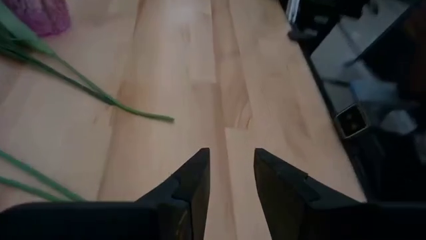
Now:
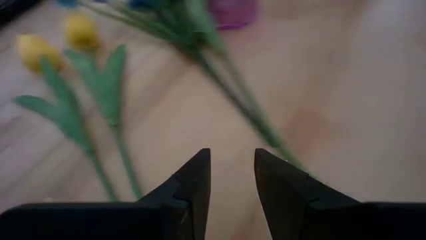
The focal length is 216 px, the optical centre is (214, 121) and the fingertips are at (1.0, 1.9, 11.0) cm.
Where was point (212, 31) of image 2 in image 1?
[33, 37]
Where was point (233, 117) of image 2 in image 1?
[79, 95]
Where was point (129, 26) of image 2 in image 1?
out of view
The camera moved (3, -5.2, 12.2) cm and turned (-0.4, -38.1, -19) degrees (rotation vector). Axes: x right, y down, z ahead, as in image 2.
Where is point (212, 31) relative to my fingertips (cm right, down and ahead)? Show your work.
In image 1: (33, 37)
Lens distortion: small
With the camera's turn undone = (33, 37) rotated by (0.4, 38.1, 19) degrees = (232, 31)
Parallax in x = 232 - 212 = 20 px
Pixels from centre = 232 - 214 = 18 px
Depth = (focal length × move right - pixels from centre × move ahead) / parallax = (216 × 3 - 18 × 12.2) / 20 = (648 - 219.6) / 20 = 428.4 / 20 = 21.4 cm
Right of the camera = (x - centre x) × depth / focal length = (212 - 214) × 21.4 / 216 = -0.2 cm
Down from the camera = (y - centre y) × depth / focal length = (31 - 121) × 21.4 / 216 = -8.9 cm
Offset = (right, down, depth) - fingertips = (-0.2, -8.9, 21.4) - (1.0, 1.9, 11.0) = (-1.2, -10.8, 10.4) cm
Between the fingers? no
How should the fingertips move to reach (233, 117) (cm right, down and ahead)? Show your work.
In image 1: (79, 95)
Lens distortion: small
With the camera's turn undone = (79, 95) rotated by (0.4, 38.1, 19) degrees = (248, 83)
Parallax in y = 83 - 117 = -34 px
Pixels from centre = 83 - 121 = -38 px
Depth = (focal length × move down - pixels from centre × move ahead) / parallax = (216 × (-5.2) - (-38) × 12.2) / (-34) = (-1123.2 - (-463.6)) / (-34) = -659.6 / (-34) = 19.4 cm
Right of the camera = (x - centre x) × depth / focal length = (233 - 214) × 19.4 / 216 = 1.7 cm
Down from the camera = (y - centre y) × depth / focal length = (117 - 121) × 19.4 / 216 = -0.4 cm
Offset = (right, down, depth) - fingertips = (1.7, -0.4, 19.4) - (1.0, 1.9, 11.0) = (0.7, -2.3, 8.4) cm
Between the fingers? no
